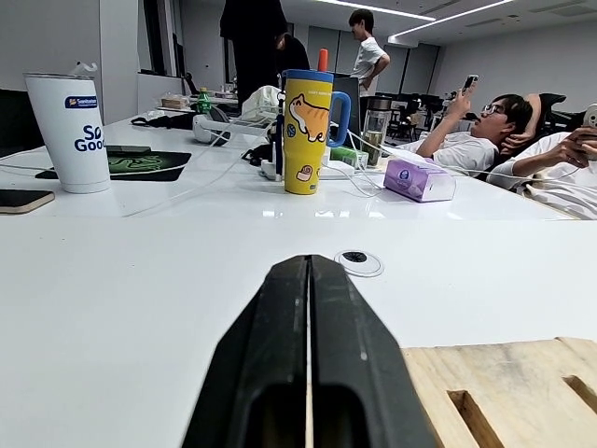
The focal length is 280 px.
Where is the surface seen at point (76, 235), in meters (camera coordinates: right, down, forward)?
(-0.271, -0.010, 0.334)

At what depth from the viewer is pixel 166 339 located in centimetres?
21.1

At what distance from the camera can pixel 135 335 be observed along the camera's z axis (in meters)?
0.211

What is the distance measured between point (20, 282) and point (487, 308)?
0.438 meters

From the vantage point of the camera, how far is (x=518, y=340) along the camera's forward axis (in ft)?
0.794

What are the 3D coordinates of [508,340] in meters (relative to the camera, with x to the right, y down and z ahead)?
(0.174, 0.082, 0.241)

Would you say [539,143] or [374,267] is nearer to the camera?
[374,267]

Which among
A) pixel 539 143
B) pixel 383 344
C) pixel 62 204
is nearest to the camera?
pixel 383 344

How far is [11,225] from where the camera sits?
1.126ft

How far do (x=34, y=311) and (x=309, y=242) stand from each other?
273 millimetres

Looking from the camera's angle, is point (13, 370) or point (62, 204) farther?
point (62, 204)

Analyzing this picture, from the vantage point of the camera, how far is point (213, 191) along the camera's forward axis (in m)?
0.525

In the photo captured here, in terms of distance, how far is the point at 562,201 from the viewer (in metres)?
0.995

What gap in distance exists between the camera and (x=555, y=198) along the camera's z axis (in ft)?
3.313

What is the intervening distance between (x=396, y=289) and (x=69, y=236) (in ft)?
1.244

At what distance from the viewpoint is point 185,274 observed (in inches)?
11.21

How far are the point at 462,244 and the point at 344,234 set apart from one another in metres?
0.172

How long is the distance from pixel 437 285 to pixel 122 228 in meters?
0.385

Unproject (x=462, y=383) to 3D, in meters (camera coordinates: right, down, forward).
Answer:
(0.095, 0.084, 0.171)

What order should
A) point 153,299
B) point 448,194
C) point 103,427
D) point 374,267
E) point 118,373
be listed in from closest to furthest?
point 103,427 → point 118,373 → point 153,299 → point 374,267 → point 448,194

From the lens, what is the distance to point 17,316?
21.7cm

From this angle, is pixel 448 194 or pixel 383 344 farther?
pixel 448 194

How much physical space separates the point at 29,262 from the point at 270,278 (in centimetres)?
33.2
